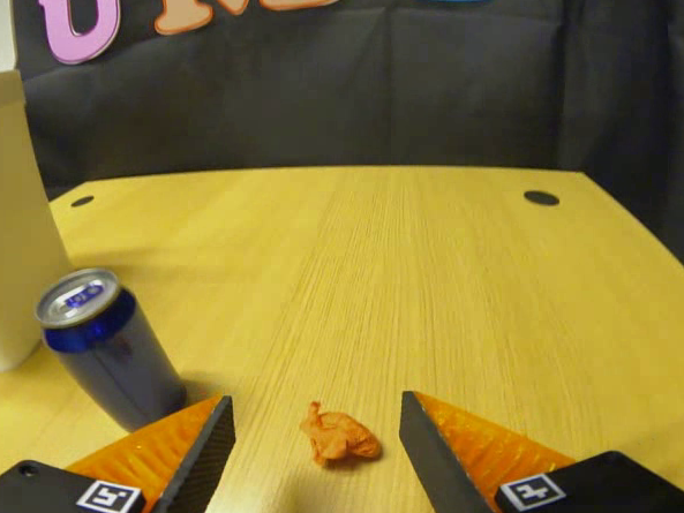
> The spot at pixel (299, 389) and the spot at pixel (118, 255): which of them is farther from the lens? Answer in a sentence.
The spot at pixel (118, 255) is the more distant one.
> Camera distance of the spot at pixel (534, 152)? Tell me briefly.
67.1 centimeters or so.
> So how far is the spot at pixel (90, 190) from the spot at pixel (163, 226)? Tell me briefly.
42.4 centimeters or so.
